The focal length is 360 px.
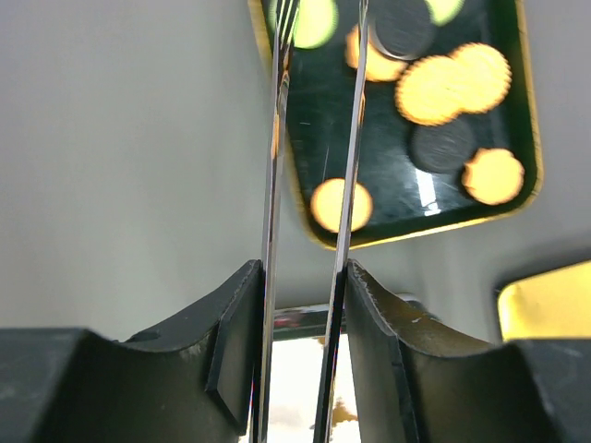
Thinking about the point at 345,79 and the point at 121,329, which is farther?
the point at 121,329

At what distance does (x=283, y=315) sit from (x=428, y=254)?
128mm

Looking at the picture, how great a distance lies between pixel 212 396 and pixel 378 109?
25.3 centimetres

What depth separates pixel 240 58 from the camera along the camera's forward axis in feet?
0.909

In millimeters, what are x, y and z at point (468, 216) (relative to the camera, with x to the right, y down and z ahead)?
(129, -4, 275)

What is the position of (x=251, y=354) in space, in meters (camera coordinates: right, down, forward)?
(-0.016, 0.043, 0.117)

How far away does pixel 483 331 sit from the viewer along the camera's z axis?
1.003 ft

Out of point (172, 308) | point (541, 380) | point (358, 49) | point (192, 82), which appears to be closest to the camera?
point (541, 380)

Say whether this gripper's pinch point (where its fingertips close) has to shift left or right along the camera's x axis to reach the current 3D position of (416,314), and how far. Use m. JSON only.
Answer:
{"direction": "right", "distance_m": 0.028}

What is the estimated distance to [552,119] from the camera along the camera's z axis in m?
0.281

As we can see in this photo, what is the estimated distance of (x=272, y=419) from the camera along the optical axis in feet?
0.958

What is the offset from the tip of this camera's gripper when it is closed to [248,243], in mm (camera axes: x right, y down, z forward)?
(-43, -2, 148)

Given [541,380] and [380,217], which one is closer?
[541,380]

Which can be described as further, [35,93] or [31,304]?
[31,304]

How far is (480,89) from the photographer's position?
0.865 feet

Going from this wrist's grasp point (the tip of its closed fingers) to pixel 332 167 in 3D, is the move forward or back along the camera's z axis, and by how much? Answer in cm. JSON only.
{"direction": "forward", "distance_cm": 13.5}

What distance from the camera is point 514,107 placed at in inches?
10.59

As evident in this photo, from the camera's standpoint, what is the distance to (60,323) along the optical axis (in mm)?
308

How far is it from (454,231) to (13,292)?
375 millimetres

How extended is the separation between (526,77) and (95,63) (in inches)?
12.72

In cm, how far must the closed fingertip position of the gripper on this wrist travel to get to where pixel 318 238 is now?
12.4

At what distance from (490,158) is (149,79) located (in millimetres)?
268

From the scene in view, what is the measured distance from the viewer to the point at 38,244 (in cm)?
29.8

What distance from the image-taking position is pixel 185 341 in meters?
0.068

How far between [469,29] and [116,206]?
12.16 inches

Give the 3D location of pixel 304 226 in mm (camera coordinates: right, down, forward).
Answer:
(3, 3, 272)

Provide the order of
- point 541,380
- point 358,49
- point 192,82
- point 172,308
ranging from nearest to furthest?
1. point 541,380
2. point 358,49
3. point 192,82
4. point 172,308
